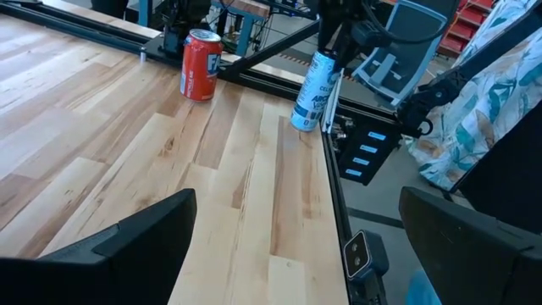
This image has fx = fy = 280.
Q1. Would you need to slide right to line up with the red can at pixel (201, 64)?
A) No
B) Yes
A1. A

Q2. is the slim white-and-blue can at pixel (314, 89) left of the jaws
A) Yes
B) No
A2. B

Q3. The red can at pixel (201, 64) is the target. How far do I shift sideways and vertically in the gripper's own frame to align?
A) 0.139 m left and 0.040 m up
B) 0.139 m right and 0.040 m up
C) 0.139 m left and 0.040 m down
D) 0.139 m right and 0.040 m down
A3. A

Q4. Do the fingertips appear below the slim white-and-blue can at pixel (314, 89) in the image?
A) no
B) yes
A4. B

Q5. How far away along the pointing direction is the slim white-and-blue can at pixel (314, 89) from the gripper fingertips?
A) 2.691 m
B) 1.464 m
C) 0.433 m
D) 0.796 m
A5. C

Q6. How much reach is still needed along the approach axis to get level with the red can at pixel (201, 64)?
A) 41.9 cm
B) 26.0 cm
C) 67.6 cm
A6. A

